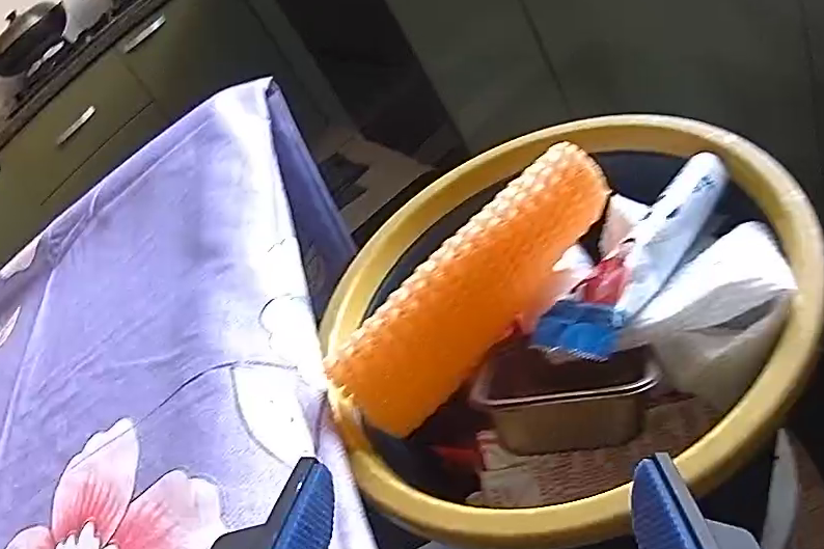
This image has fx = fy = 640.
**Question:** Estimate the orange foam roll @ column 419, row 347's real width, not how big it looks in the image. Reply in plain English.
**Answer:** The physical width of the orange foam roll @ column 419, row 347 comes out to 4.2cm.

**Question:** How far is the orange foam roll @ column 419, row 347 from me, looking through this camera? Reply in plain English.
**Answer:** The photo places the orange foam roll @ column 419, row 347 at a depth of 25.1cm.

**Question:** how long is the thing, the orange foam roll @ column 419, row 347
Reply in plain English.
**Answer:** End to end, the orange foam roll @ column 419, row 347 spans about 13.8cm.

